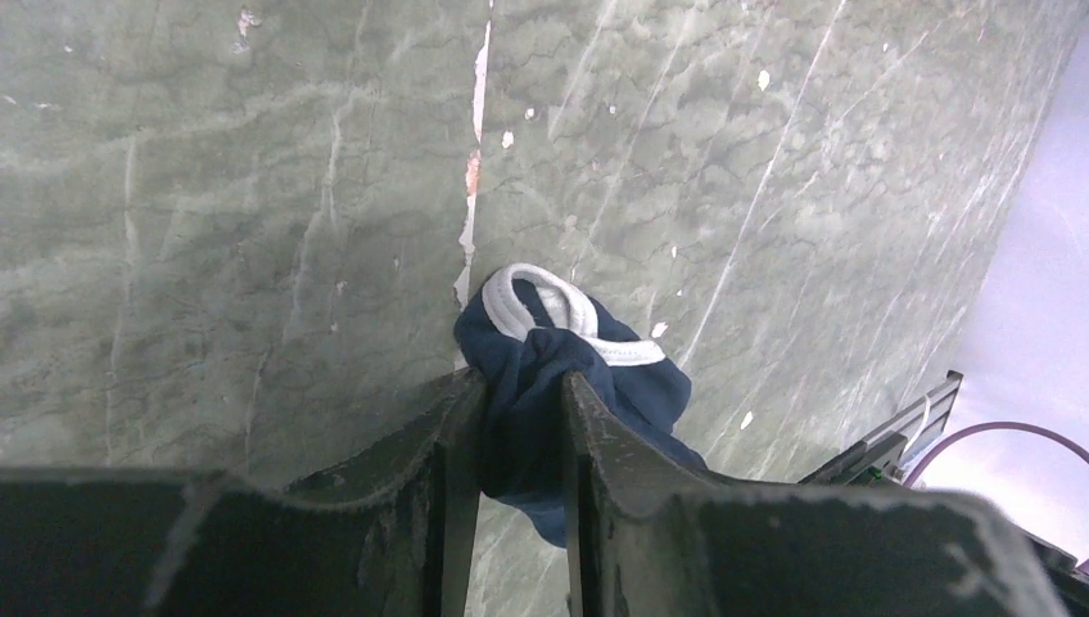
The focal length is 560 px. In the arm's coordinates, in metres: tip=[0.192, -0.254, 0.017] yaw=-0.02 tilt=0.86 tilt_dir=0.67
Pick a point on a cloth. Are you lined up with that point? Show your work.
Cloth: at (534, 330)
Where the gripper would land if lowered straight down: (520, 377)
Gap right in the picture ~ 0.004 m
Gap up in the picture ~ 0.013 m
Picture right, in the arm's axes = (cos(yaw), sin(yaw)) = (cos(-0.02), sin(-0.02)) = (1.000, -0.020)
Picture up, in the arm's axes = (-sin(yaw), cos(yaw)) = (0.020, 1.000)
Move = gap right * picture right + gap up * picture up = 0.004 * (1.000, -0.020) + 0.013 * (0.020, 1.000) = (0.004, 0.013) m
New position = tip + move = (0.192, -0.254) + (0.004, 0.013) = (0.196, -0.241) m
Distance to move = sqrt(0.004**2 + 0.013**2) = 0.014 m
Lined up (within 0.02 m)? 0.014 < 0.02, so yes
